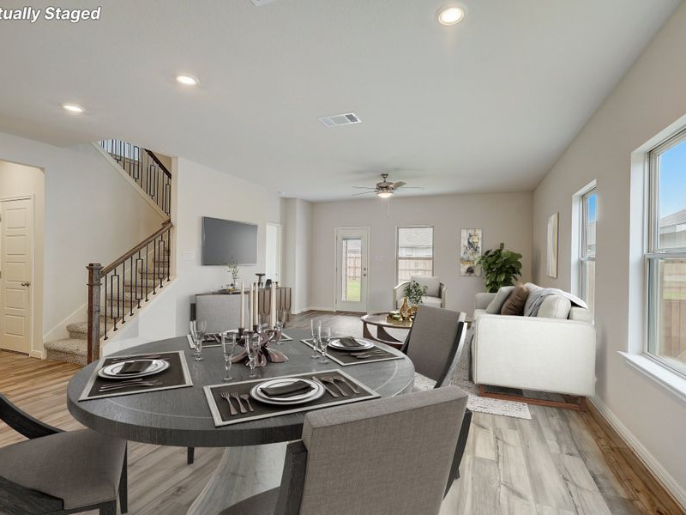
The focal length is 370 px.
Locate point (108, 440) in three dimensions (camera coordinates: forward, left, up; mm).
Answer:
(1471, 923, -721)

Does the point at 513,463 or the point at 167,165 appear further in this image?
the point at 167,165

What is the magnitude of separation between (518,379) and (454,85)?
2.51m

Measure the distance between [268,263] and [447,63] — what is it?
19.7ft

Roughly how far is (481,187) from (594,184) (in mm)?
3395

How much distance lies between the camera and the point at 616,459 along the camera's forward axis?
232cm

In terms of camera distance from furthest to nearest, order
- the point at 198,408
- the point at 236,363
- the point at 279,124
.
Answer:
the point at 279,124 → the point at 236,363 → the point at 198,408

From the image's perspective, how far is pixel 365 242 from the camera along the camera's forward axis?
8.42 m

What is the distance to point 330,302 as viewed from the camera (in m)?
8.67

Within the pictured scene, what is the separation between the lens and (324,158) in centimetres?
493

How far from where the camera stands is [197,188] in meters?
5.34

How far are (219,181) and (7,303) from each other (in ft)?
10.5

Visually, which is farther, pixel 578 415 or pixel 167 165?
pixel 167 165

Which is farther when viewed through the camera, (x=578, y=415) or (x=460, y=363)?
(x=460, y=363)

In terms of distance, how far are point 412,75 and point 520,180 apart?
14.0ft

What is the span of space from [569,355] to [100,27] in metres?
4.05

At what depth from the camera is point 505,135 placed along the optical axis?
155 inches

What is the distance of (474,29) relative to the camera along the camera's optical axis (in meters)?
2.15

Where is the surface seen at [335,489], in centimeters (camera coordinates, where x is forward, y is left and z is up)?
(69, 1, -43)

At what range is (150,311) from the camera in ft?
15.1

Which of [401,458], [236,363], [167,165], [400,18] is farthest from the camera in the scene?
[167,165]

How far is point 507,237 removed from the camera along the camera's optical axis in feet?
24.1

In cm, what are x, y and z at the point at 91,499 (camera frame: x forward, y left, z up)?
(120, 81, -78)
